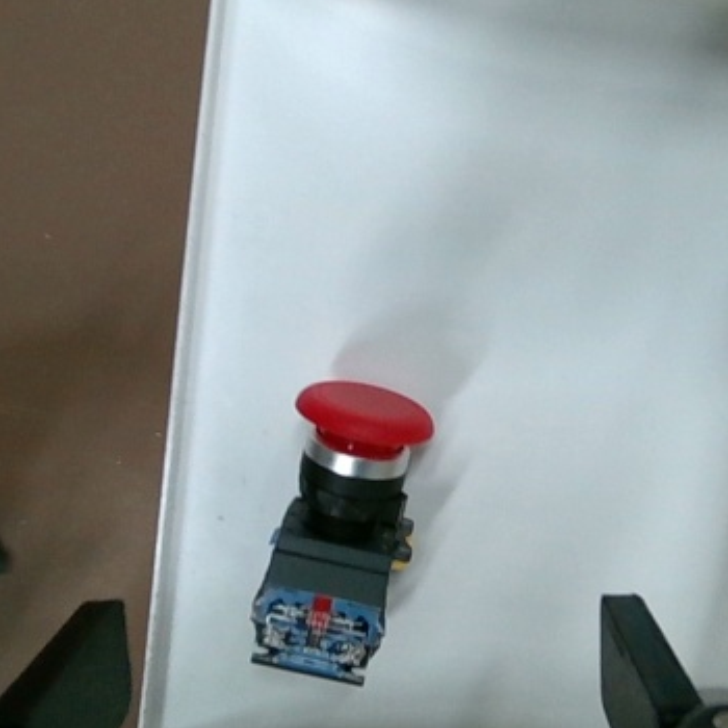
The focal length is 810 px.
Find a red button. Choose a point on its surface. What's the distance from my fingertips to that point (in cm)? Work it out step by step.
Where the fingertips would meet: pixel (363, 612), depth: about 16.4 cm
Red button: pixel (367, 421), depth: about 20.9 cm
Ahead = object depth - fingertip depth = 20.9 - 16.4 = 4.5 cm
Right of the fingertips: about -0.2 cm
Down from the fingertips: about -3.3 cm
Total distance = sqrt(ahead^2 + right^2 + down^2) = sqrt(4.5^2 + (-0.2)^2 + (-3.3)^2) = 5.6 cm
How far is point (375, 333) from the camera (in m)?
0.240
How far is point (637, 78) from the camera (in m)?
0.228
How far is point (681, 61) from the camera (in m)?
0.227
